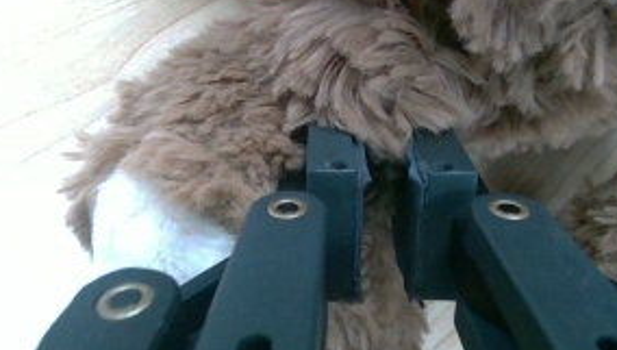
- depth from camera for the spot at pixel (170, 92)
No need to be exact.
- The camera is 10cm from the spot at pixel (170, 92).
- How far off is the spot at pixel (344, 327) from the spot at pixel (170, 92)? No need to be exact.
- It's about 6cm.
- Depth reading at the spot at pixel (466, 57)? No need to be exact.
- 10cm, roughly.
- How far does the spot at pixel (411, 68) lie from the point of view of this shot? No need to be exact.
- Somewhere near 9cm.
- Tell me how far into the scene the spot at pixel (227, 290) sits, measured from the camera. No need to be exact.
- 6cm.
- What is the depth value of the spot at pixel (344, 327)? No need to be exact.
- 10cm or so.
- How far does the spot at pixel (313, 257) lie from the point of view of this shot? No need to be exact.
- Maybe 7cm.
- Would you say the spot at pixel (185, 144) lies more than 5.9cm from where the camera is? Yes or no?
- yes
